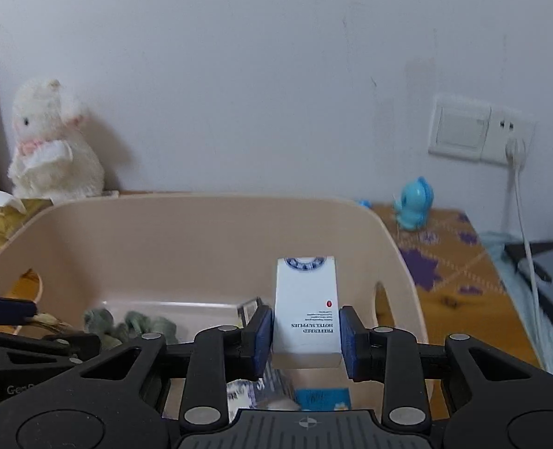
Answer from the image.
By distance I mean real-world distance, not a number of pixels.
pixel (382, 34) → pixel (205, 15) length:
24 centimeters.
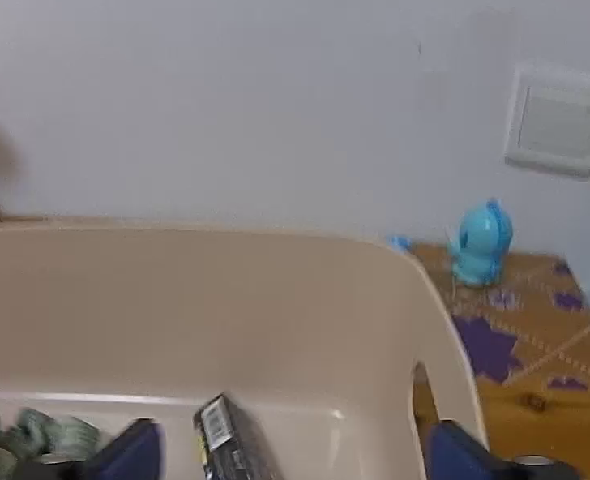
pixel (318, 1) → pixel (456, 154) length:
18 centimeters.
